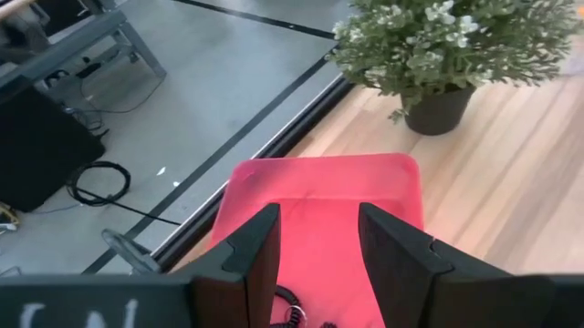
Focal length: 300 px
Operator: Does the end effector need a leftward or rightward shift to align with the black spring keychain at (291, 303)?
(1) right (2) left
Robot: (2)
Operator: Operator here: in the gripper camera, should I jog up or down to aim at the black spring keychain at (291, 303)?
(1) up (2) down
Robot: (2)
Operator: The distance from the gripper fingertips to the pink tray at (318, 197) is what?
(1) 11 centimetres (2) 54 centimetres (3) 25 centimetres (4) 5 centimetres
Robot: (3)
